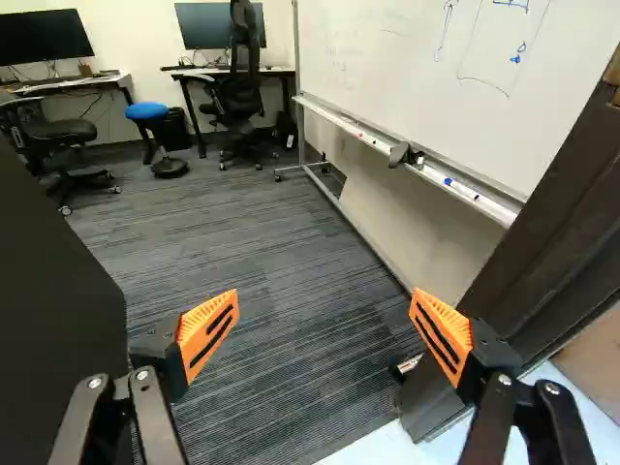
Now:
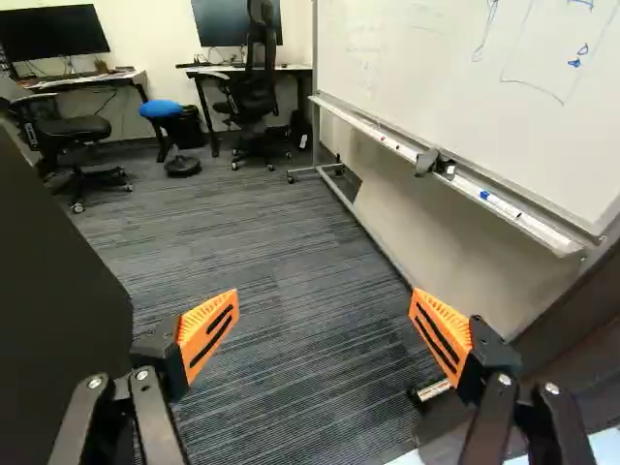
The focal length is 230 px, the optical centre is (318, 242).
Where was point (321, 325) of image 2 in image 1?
[308, 312]
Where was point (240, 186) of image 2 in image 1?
[229, 185]
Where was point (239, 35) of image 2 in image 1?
[223, 38]
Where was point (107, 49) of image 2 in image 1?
[91, 53]
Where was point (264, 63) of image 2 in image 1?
[248, 65]
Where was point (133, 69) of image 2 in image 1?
[118, 72]
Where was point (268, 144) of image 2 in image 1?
[256, 145]
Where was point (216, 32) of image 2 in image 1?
[200, 35]
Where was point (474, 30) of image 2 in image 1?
[433, 33]
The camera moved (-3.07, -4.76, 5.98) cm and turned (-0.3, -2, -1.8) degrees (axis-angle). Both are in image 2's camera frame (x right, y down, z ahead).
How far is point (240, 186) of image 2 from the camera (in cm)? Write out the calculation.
Same point in image 1: (229, 185)
Lens distortion: small
Without the rotation = (229, 185) rotated by (0.3, 2, 1.8) degrees = (240, 182)
Parallax in y = 182 − 186 = -4 px, too small to triangulate
Depth ≈ 205.3 cm
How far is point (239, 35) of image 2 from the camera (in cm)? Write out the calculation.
Same point in image 1: (223, 38)
Lens distortion: small
Without the rotation = (223, 38) rotated by (0.3, 2, 1.8) degrees = (238, 36)
Parallax in x = 238 − 239 = -1 px, too small to triangulate
Depth ≈ 221.3 cm
